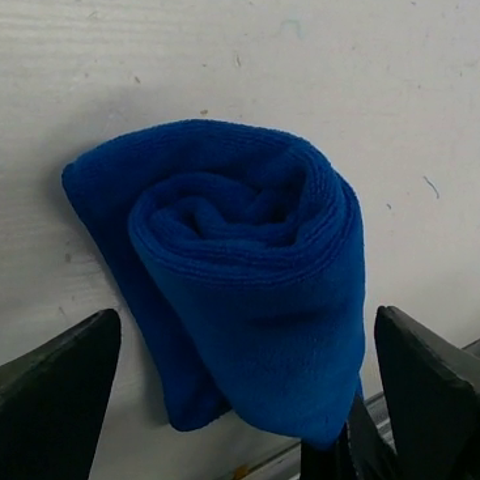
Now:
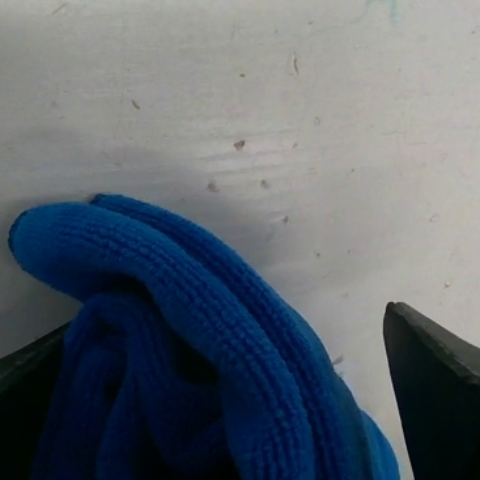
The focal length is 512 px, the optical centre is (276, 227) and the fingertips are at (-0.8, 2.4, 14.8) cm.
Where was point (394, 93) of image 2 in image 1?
[304, 85]
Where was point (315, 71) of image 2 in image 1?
[251, 66]
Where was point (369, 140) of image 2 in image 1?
[290, 117]
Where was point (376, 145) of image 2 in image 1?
[295, 121]
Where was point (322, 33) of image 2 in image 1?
[254, 41]
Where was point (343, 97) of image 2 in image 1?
[270, 85]
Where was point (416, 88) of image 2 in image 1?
[318, 83]
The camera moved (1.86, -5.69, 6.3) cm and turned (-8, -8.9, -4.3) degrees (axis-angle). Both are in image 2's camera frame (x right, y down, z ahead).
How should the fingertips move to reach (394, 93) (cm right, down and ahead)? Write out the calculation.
In image 1: (304, 85)
Lens distortion: small
Without the rotation = (304, 85) rotated by (8, 8.9, 4.3) degrees = (403, 6)
Parallax in y = 6 − 93 = -87 px
Pixels from centre = 6 − 227 = -221 px
Depth = (focal length × move down − pixels from centre × move ahead) / parallax = (512 × (-5.69) − (-221) × 6.3) / (-87) = (-2913.28 − (-1392.3)) / (-87) = -1520.98 / (-87) = 17.5 cm
Right of the camera = (x − centre x) × depth / focal length = (394 − 276) × 17.5 / 512 = 4.0 cm
Down from the camera = (y − centre y) × depth / focal length = (93 − 227) × 17.5 / 512 = -4.6 cm
Offset = (right, down, depth) − fingertips = (4.0, -4.6, 17.5) − (-0.8, 2.4, 14.8) = (4.8, -7.0, 2.7) cm
Is that point where the fingertips would close? no
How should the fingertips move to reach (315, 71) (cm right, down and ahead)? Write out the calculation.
In image 1: (251, 66)
Lens distortion: small
Without the rotation = (251, 66) rotated by (8, 8.9, 4.3) degrees = (347, -17)
Parallax in y = -17 − 71 = -88 px
Pixels from centre = -17 − 227 = -244 px
Depth = (focal length × move down − pixels from centre × move ahead) / parallax = (512 × (-5.69) − (-244) × 6.3) / (-88) = (-2913.28 − (-1537.2)) / (-88) = -1376.08 / (-88) = 15.6 cm
Right of the camera = (x − centre x) × depth / focal length = (315 − 276) × 15.6 / 512 = 1.2 cm
Down from the camera = (y − centre y) × depth / focal length = (71 − 227) × 15.6 / 512 = -4.8 cm
Offset = (right, down, depth) − fingertips = (1.2, -4.8, 15.6) − (-0.8, 2.4, 14.8) = (2.0, -7.2, 0.8) cm
Is that point where the fingertips would close? no
